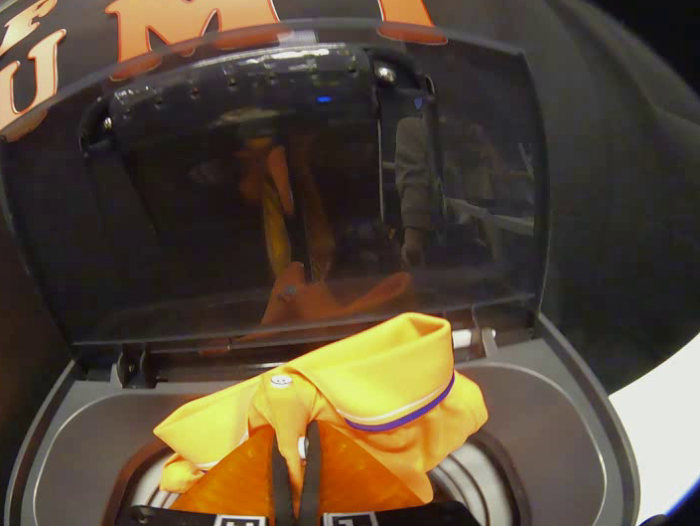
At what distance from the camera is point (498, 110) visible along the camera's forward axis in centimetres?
22.3

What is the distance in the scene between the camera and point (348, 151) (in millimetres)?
224

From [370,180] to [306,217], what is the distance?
0.189ft

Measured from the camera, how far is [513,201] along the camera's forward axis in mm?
254

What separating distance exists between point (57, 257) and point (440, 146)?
347mm

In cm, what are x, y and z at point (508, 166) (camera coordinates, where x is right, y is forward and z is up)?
(14.2, 24.4, 9.8)

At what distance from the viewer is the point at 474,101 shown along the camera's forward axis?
217mm

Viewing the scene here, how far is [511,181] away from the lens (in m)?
0.248

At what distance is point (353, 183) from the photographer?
0.231 metres

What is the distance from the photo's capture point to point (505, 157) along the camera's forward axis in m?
0.241

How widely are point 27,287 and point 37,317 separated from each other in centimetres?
3.5

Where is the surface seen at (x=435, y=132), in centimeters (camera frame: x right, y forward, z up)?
(7.0, 22.5, 11.6)

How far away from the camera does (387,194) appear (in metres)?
0.237

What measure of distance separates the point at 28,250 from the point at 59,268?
47mm

